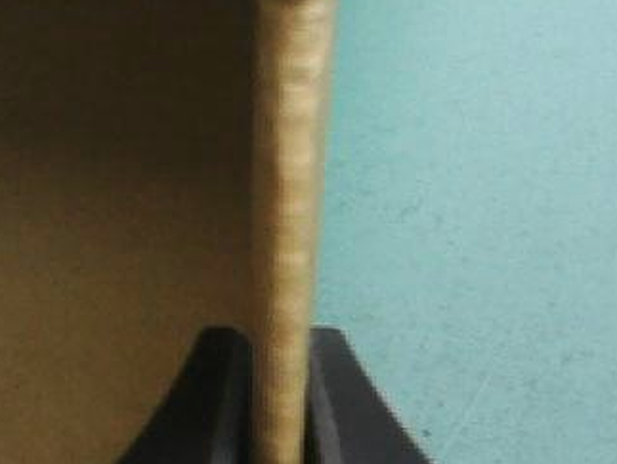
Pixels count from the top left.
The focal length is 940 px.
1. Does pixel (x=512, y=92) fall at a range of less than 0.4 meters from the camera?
yes
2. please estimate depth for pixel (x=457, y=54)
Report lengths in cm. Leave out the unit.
34.6
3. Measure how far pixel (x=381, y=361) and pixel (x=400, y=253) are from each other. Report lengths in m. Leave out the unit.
0.038
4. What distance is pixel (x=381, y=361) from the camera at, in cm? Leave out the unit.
27.6
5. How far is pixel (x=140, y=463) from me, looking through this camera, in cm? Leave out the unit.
8.8
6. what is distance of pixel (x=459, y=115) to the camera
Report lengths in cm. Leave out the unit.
33.0
